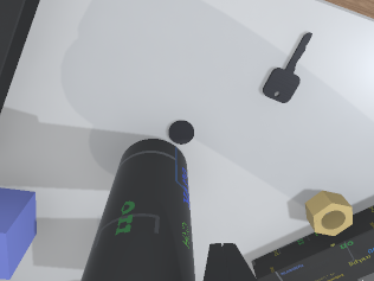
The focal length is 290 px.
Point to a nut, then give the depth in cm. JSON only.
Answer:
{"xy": [331, 219], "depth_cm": 25.7}

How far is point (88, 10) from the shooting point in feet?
0.583

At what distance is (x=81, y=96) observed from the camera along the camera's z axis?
8.02 inches

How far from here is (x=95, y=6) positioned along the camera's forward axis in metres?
0.177

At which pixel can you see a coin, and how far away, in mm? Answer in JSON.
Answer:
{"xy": [181, 132], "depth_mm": 218}

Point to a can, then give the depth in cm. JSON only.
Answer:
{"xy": [138, 276], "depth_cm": 11.3}

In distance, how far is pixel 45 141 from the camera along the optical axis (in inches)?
8.61

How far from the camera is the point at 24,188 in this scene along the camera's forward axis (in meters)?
0.238

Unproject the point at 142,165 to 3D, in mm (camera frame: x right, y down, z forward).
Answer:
(-29, 15, 184)

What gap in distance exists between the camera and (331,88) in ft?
0.685

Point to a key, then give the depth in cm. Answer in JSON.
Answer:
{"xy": [286, 76], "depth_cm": 20.0}

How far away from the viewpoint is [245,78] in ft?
0.665

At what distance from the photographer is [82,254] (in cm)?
27.3
